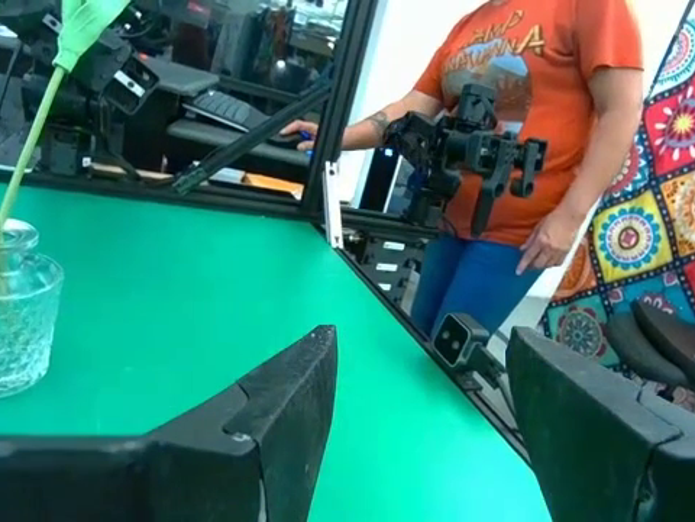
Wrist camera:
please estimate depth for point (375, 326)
around 49.9 cm
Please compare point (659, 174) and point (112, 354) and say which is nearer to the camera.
point (112, 354)
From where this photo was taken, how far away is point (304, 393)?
around 7.4 cm
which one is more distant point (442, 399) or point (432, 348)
point (432, 348)
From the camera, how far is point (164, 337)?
around 40.0 cm
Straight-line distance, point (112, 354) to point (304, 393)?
around 34.3 cm
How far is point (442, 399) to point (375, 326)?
around 11.8 cm
